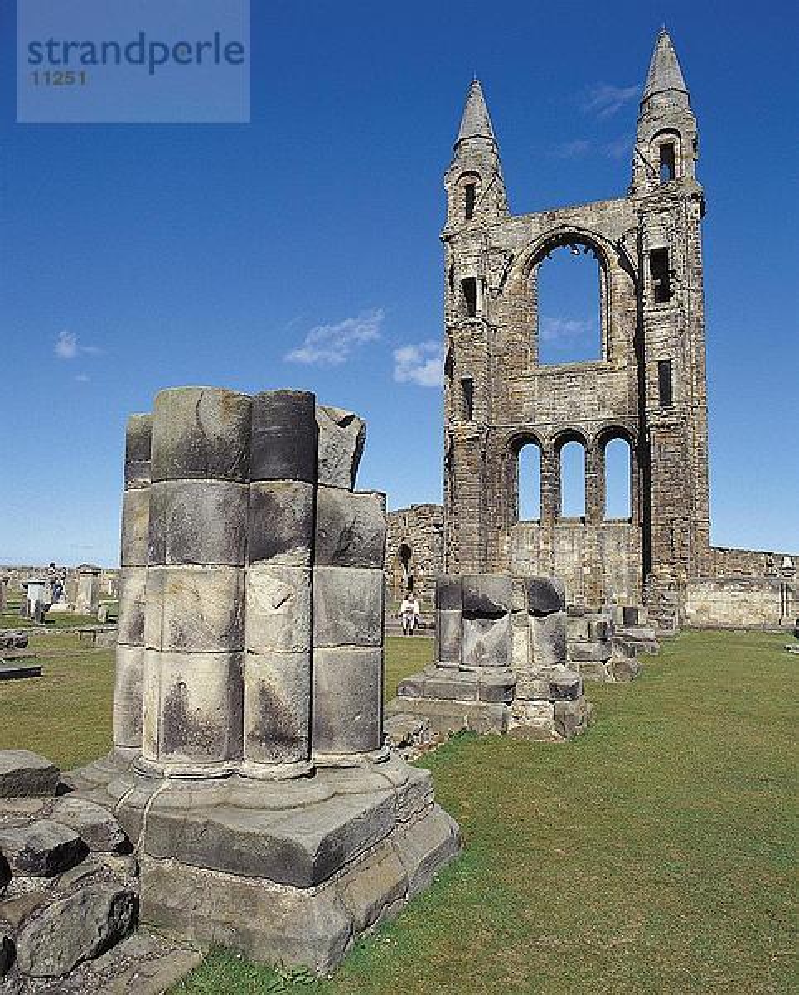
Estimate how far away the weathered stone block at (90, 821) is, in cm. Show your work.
Endpoints: (59, 797), (127, 853)
Physical size ≈ 40.5 cm
Apparent size = sqrt((127 - 59)^2 + (853 - 797)^2) = 88 px
Focal length ≈ 810 px
Depth = focal length * physical size / apparent size = 810 * 40.5 / 88 = 372.8 cm
